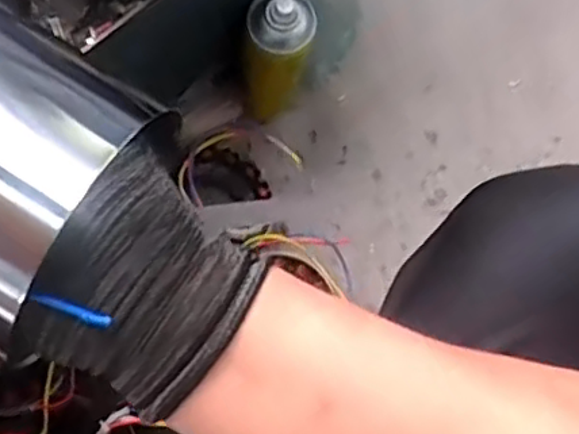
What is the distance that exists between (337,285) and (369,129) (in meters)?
0.228

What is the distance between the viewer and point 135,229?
25.9 cm

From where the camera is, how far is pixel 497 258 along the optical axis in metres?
0.372

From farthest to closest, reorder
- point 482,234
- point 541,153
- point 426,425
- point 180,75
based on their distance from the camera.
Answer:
point 541,153, point 180,75, point 482,234, point 426,425

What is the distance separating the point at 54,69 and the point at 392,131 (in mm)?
620

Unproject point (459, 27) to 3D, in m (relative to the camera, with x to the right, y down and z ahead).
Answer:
(0.188, -0.211, 0.933)

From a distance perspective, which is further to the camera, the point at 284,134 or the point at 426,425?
the point at 284,134

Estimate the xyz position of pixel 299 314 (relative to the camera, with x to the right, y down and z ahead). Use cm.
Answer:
(0.4, 3.5, 27.7)

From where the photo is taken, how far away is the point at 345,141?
0.876 meters

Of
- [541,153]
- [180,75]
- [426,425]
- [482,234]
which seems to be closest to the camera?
[426,425]

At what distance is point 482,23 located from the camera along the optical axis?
94.0cm

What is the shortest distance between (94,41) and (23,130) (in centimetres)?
29.8

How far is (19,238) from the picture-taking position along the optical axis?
0.272 metres

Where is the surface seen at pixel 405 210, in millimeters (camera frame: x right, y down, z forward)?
(122, -6, 864)

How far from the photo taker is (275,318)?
0.903 ft

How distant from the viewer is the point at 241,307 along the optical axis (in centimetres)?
27.3

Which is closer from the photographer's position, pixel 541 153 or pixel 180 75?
pixel 180 75

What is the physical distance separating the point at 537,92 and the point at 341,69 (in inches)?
8.57

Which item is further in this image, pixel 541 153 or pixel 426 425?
pixel 541 153

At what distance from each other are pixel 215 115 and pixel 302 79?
0.339 ft

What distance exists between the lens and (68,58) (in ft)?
1.005

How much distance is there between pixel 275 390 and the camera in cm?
27.1

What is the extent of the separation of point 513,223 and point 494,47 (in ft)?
1.983
